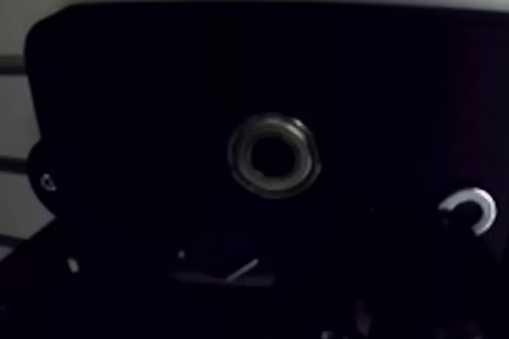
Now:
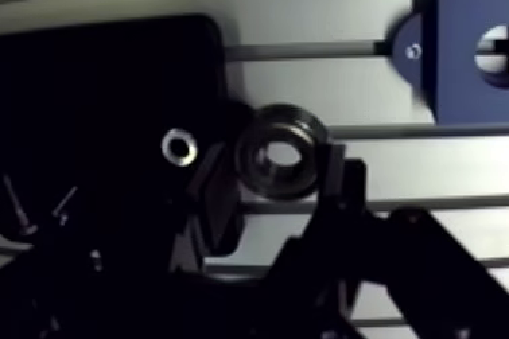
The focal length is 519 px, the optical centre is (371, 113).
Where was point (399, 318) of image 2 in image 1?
out of view
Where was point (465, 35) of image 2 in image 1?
out of view
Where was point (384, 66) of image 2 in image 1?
out of view
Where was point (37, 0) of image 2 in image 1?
out of view
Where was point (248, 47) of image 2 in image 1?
out of view
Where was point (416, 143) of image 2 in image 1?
out of view
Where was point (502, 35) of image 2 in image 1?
out of view
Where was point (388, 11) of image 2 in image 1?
out of view
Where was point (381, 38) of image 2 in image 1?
out of view
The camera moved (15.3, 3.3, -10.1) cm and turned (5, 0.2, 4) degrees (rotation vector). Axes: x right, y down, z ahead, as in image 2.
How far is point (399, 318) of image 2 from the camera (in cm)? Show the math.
Same point in image 1: out of view, so can't triangulate
Depth ≈ 35.5 cm
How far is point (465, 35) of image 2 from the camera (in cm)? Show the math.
Same point in image 1: out of view, so can't triangulate
Depth ≈ 25.8 cm
